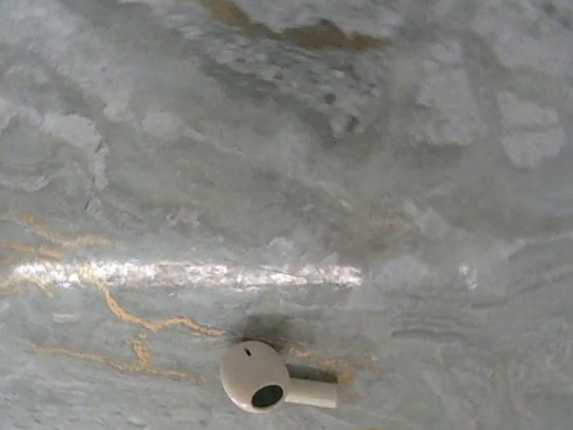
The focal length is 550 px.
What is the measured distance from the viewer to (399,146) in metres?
0.112

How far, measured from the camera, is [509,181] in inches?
4.49

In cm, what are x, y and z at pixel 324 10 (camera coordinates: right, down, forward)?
(0.7, -3.7, 10.2)

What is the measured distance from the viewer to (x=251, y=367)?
0.415 ft

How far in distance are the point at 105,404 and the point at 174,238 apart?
0.185 feet

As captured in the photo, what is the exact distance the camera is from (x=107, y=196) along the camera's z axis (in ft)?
0.390

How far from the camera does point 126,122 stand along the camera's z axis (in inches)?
4.41

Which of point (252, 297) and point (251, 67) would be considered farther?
point (252, 297)

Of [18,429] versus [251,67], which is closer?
[251,67]

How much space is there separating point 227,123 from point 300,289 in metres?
0.041

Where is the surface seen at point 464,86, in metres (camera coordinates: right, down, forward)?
(0.033, -0.024, 0.107)

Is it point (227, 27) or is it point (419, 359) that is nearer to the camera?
point (227, 27)

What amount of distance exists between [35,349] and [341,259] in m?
0.083

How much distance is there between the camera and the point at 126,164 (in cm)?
11.6

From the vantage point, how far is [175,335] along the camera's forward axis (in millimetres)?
133

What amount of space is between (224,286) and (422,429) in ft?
0.214

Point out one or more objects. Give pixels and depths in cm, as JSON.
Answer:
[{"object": "earbud", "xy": [269, 380], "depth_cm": 12.5}]

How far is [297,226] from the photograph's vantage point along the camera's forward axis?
0.120 m
